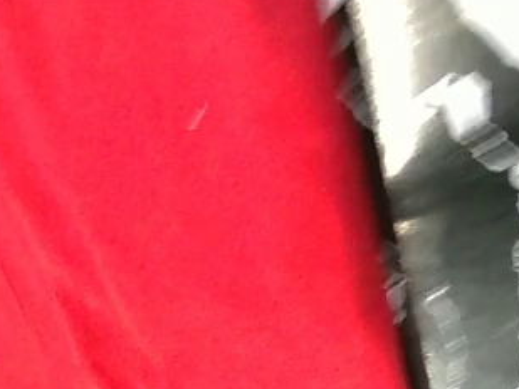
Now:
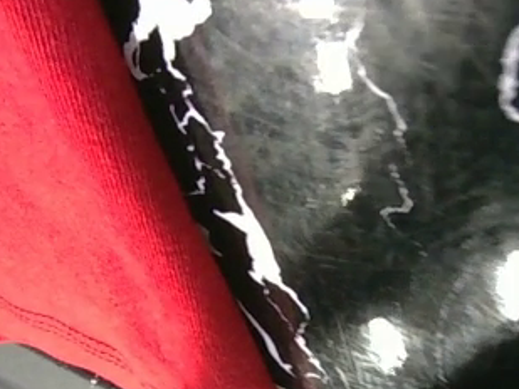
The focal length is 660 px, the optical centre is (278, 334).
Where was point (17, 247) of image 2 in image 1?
out of view
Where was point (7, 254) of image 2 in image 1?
out of view
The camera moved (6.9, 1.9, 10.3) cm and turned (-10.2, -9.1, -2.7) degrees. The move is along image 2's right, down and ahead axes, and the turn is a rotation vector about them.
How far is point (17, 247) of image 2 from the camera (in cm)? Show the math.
Same point in image 1: out of view, so can't triangulate
Depth: about 15.3 cm
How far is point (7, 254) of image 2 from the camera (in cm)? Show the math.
Same point in image 1: out of view, so can't triangulate
Depth: about 15.9 cm
